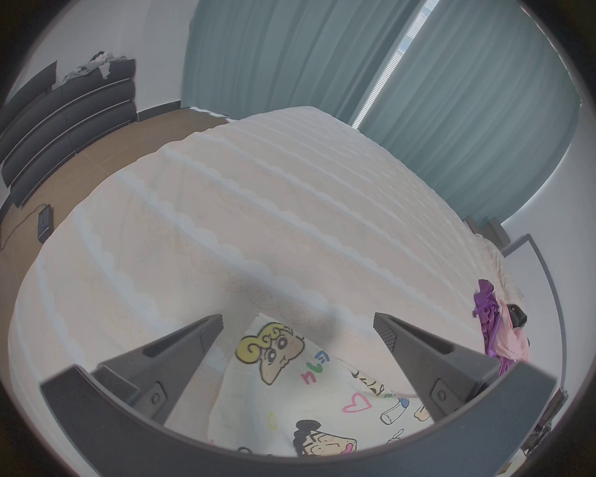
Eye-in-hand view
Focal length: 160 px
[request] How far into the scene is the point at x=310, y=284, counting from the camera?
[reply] Somewhere near 0.149 m.
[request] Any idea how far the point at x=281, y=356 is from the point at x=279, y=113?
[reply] They're about 0.600 m apart.
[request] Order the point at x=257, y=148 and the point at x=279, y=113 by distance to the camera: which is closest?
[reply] The point at x=257, y=148, I think.
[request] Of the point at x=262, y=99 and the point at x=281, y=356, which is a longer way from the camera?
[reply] The point at x=262, y=99, it's more distant.
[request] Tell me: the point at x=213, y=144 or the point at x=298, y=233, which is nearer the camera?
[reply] The point at x=298, y=233 is nearer the lens.
